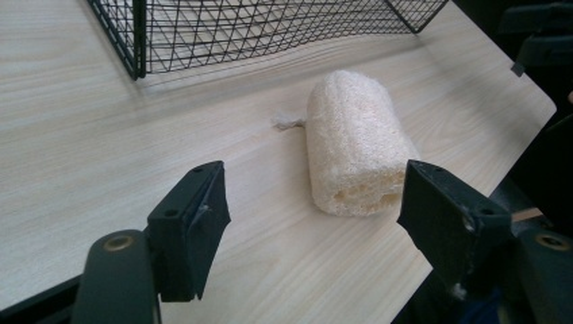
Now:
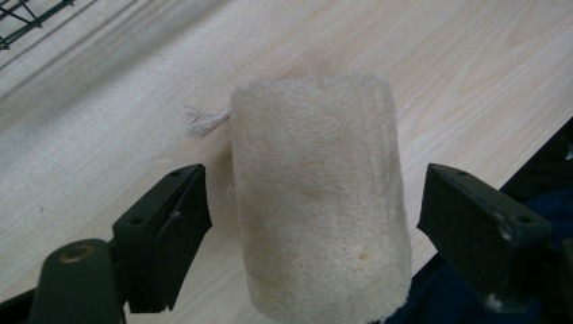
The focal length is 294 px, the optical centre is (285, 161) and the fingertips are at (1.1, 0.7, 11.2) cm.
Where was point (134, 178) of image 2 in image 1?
[238, 140]
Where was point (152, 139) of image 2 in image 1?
[253, 124]
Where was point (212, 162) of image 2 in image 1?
[285, 145]
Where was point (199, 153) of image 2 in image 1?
[277, 138]
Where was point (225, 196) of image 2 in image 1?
[293, 162]
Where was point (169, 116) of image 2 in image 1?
[263, 116]
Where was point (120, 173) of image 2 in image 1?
[232, 135]
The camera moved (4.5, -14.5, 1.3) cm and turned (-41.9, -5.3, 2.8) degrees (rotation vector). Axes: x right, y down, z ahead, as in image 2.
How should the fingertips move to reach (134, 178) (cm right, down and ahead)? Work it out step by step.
Same point in image 1: (238, 140)
Lens distortion: small
Corrected for the turn = (238, 140) rotated by (41.9, 5.3, -2.8) degrees = (245, -137)
Disparity in y = -137 - 178 = -315 px
Pixels from centre = -137 - 161 = -298 px
Depth = (focal length * move down - pixels from centre * move ahead) / disparity = (294 * (-14.5) - (-298) * 1.3) / (-315) = (-4263 - (-387.4)) / (-315) = -3875.6 / (-315) = 12.3 cm
Right of the camera = (x - centre x) * depth / focal length = (134 - 285) * 12.3 / 294 = -6.3 cm
Down from the camera = (y - centre y) * depth / focal length = (178 - 161) * 12.3 / 294 = 0.7 cm
Offset = (right, down, depth) - fingertips = (-6.3, 0.7, 12.3) - (1.1, 0.7, 11.2) = (-7.4, 0.0, 1.1) cm
Between the fingers? no
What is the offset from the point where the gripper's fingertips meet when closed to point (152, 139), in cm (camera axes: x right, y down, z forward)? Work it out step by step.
Same point in image 1: (253, 124)
Lens distortion: small
Corrected for the turn = (253, 124) rotated by (41.9, 5.3, -2.8) degrees = (263, -174)
Disparity in y = -174 - 139 = -313 px
Pixels from centre = -174 - 161 = -335 px
Depth = (focal length * move down - pixels from centre * move ahead) / disparity = (294 * (-14.5) - (-335) * 1.3) / (-313) = (-4263 - (-435.5)) / (-313) = -3827.5 / (-313) = 12.2 cm
Right of the camera = (x - centre x) * depth / focal length = (152 - 285) * 12.2 / 294 = -5.5 cm
Down from the camera = (y - centre y) * depth / focal length = (139 - 161) * 12.2 / 294 = -0.9 cm
Offset = (right, down, depth) - fingertips = (-5.5, -0.9, 12.2) - (1.1, 0.7, 11.2) = (-6.6, -1.6, 1.0) cm
Between the fingers? no
